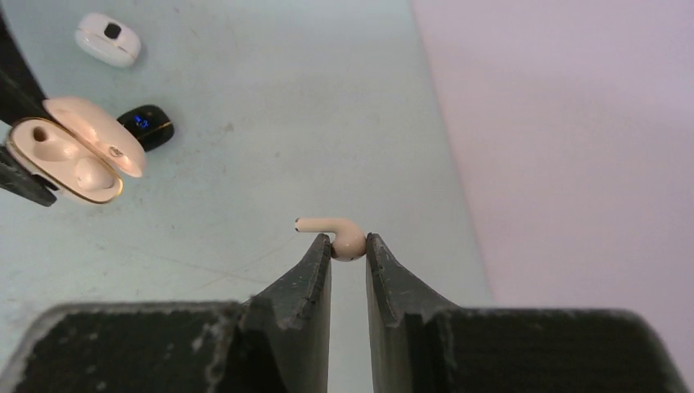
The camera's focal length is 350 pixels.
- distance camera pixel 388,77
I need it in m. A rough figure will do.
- 0.63 m
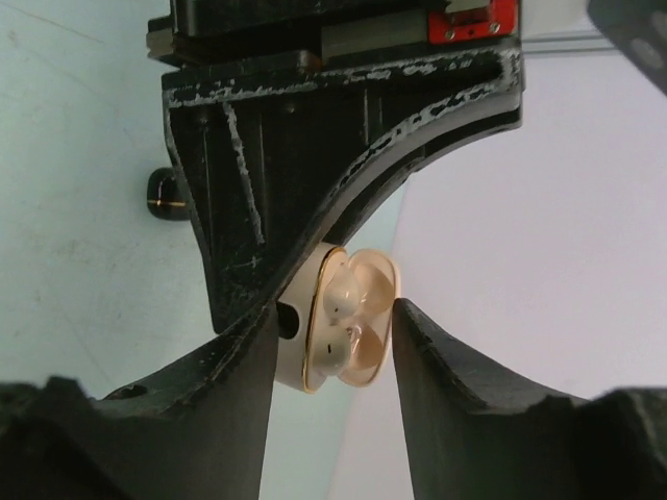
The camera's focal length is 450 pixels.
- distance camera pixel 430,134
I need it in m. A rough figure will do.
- 0.12 m
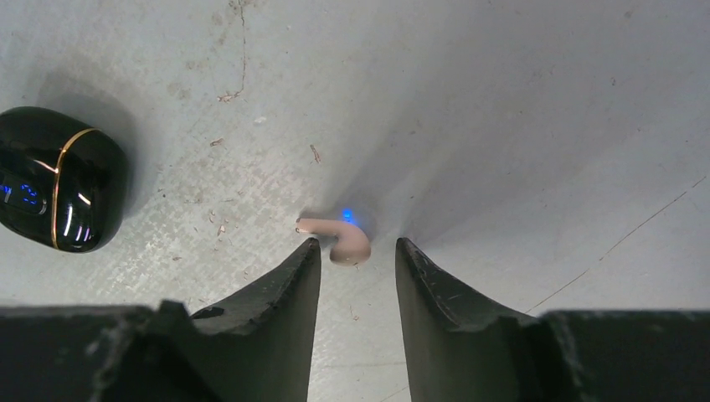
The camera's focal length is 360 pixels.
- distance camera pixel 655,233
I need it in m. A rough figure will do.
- 0.14 m
